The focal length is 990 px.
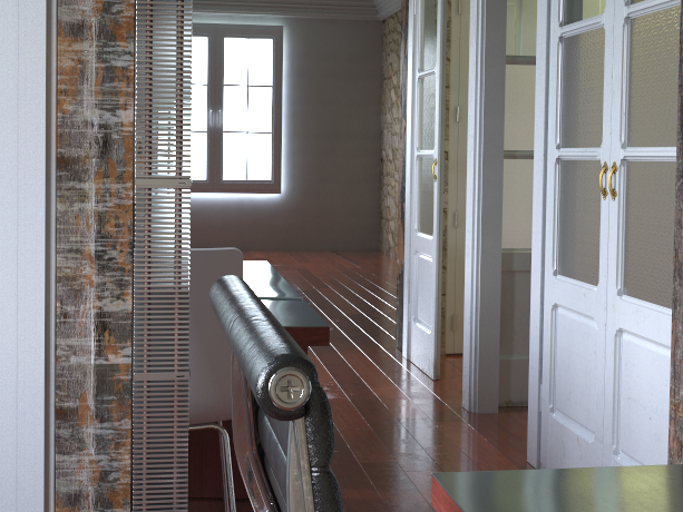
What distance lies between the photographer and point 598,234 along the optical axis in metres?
3.23

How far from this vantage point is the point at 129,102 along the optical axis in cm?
197

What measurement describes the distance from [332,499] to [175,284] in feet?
4.69

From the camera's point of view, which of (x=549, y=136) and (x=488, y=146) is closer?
(x=549, y=136)

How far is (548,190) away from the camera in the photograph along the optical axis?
3589mm

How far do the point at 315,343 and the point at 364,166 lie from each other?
362 inches

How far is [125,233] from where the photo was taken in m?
2.00

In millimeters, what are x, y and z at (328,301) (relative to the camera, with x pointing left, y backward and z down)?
(107, -7811, 352)

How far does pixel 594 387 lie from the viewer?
129 inches

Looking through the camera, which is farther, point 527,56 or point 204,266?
point 527,56

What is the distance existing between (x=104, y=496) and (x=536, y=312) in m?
2.06

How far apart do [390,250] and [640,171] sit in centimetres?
855

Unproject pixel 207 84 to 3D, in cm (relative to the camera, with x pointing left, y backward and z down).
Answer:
(156, -1137, -201)

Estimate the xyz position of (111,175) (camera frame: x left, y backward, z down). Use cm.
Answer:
(47, -198, -16)

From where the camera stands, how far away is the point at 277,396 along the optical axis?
612mm

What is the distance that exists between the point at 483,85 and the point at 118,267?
2.71 m

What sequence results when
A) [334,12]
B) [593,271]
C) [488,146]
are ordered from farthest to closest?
[334,12], [488,146], [593,271]

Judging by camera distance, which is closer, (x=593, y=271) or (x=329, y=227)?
(x=593, y=271)

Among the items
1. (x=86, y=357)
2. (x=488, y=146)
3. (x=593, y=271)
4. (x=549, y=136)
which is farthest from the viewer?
(x=488, y=146)

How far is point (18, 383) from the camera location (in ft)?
6.57

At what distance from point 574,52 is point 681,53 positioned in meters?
1.28

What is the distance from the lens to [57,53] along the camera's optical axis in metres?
1.97

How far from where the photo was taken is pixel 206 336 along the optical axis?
8.04ft
